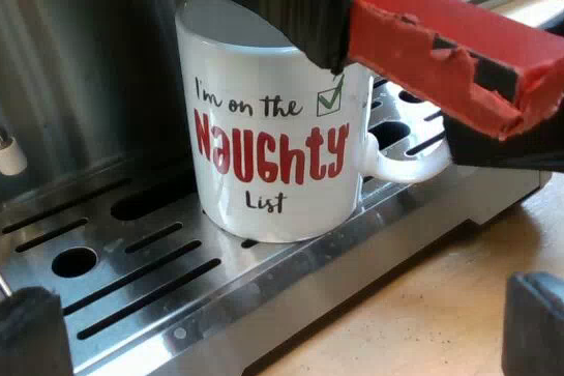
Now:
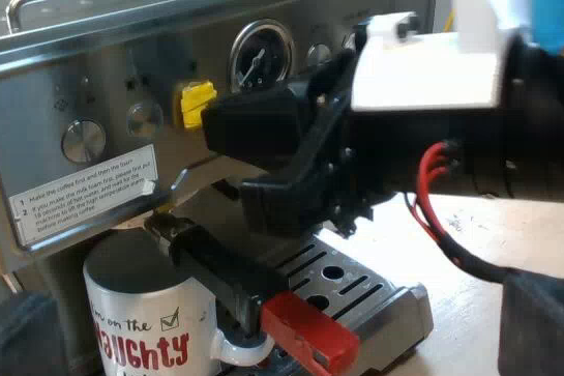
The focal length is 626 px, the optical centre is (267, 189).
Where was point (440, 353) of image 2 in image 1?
[557, 211]
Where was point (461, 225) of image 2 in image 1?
out of view
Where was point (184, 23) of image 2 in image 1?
out of view
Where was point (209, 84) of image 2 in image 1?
out of view
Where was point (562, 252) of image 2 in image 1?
out of view
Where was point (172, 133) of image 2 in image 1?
out of view
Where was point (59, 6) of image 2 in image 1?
out of view
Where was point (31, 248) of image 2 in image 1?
out of view
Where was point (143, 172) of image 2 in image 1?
out of view
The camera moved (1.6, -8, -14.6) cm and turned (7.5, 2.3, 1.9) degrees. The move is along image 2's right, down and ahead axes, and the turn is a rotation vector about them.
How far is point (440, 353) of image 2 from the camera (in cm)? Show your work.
Match in image 1: (557, 211)
Lens distortion: small
Without the rotation = (557, 211) rotated by (-7.5, -2.3, -1.9) degrees = (532, 284)
Disparity in x = 532 − 440 = 92 px
Pixels from centre = 532 − 267 = 265 px
Depth = (focal length × move right − pixels from centre × move ahead) ÷ disparity = (626 × 1.6 − 265 × (-14.6)) ÷ 92 = (1001.6 − (-3869)) ÷ 92 = 4870.6 ÷ 92 = 52.9 cm
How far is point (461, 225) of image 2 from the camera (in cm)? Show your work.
Match in image 1: out of view, so can't triangulate
Depth by eye ≈ 69.4 cm
